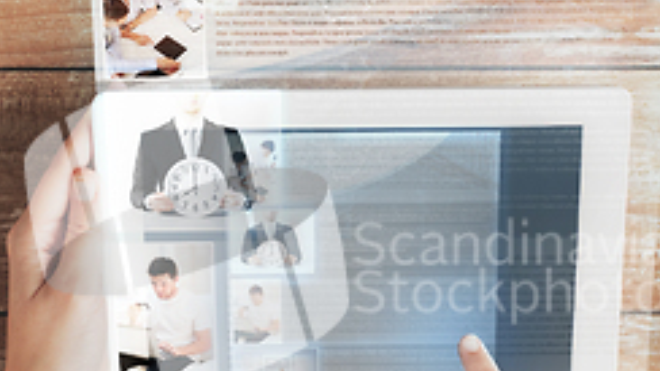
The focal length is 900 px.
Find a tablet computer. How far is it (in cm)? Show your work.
Position in the image: (352, 261)
Edges: (109, 304), (623, 228)
Apparent size = sqrt((623 - 109)^2 + (304 - 228)^2) = 520 px
Physical size ≈ 23.7 cm
Distance = focal length * physical size / apparent size = 900 * 23.7 / 520 = 41.0 cm
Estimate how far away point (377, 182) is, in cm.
40.4
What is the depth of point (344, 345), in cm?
41.2
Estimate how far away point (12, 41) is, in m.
0.408
